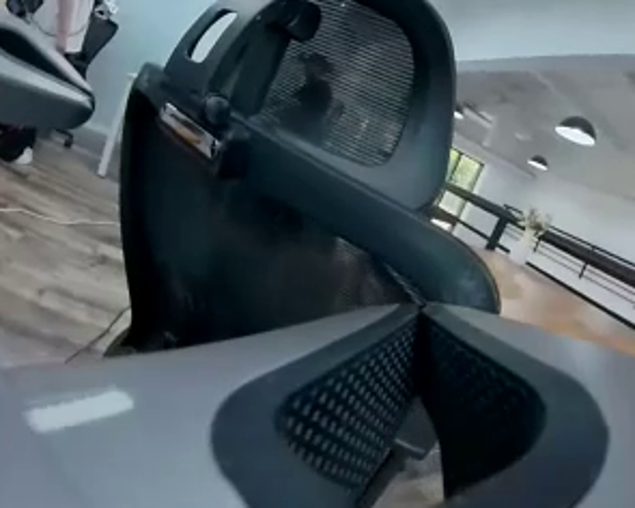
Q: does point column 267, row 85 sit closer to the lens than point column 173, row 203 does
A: Yes
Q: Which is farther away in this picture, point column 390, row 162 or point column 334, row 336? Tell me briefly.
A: It's point column 390, row 162.
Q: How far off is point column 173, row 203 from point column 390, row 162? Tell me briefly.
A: About 267 mm.
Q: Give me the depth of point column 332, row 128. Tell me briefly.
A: Its depth is about 246 mm.
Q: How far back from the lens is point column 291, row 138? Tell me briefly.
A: It's about 242 mm away.
